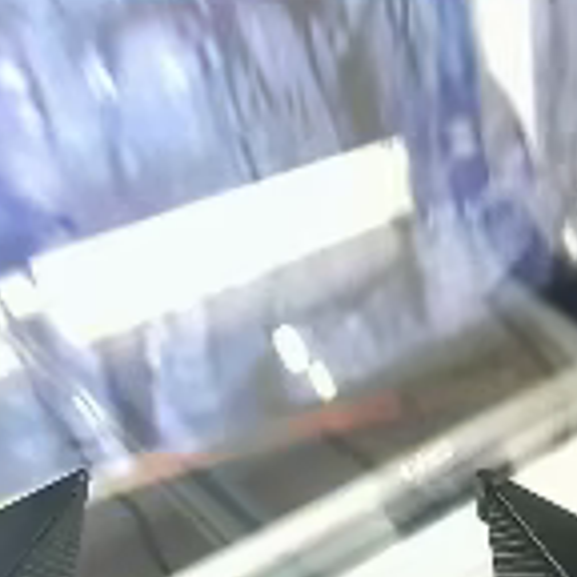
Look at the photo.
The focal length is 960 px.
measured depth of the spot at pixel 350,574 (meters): 0.315
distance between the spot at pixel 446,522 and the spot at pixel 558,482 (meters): 0.053
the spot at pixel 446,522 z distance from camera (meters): 0.333
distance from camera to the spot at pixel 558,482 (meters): 0.358
